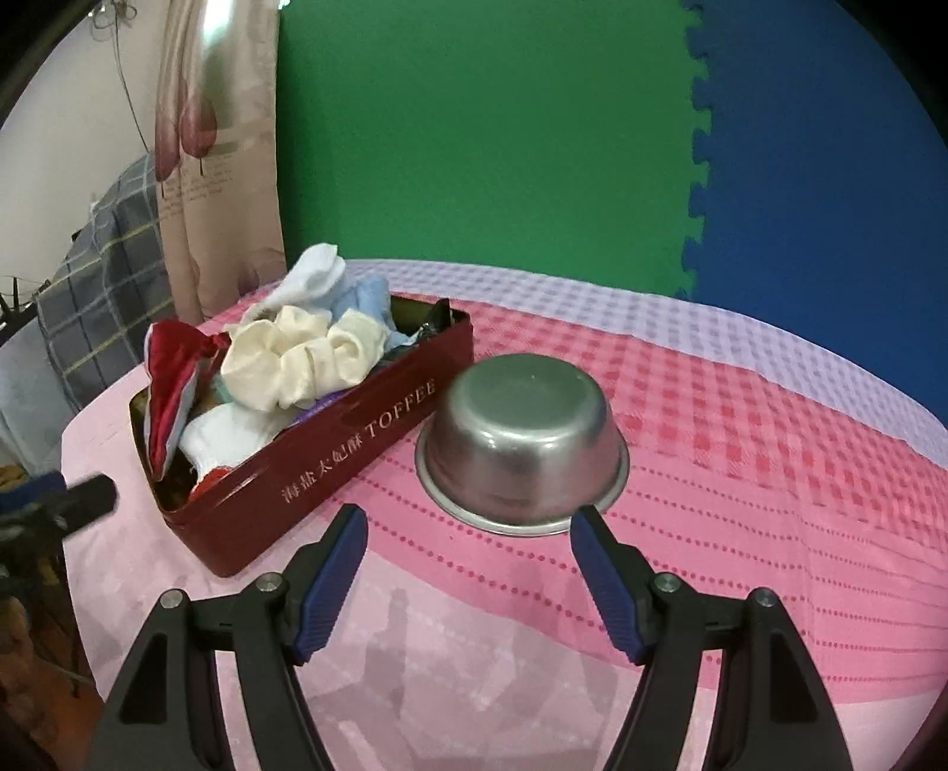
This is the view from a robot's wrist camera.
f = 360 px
**Question:** In the wrist camera image, does the steel bowl at 521,443 need to be moved right or left to be at the white cloth at 291,360?
**Answer:** Left.

**Question:** Does the steel bowl at 521,443 measure under 5 cm across?
**Answer:** No.

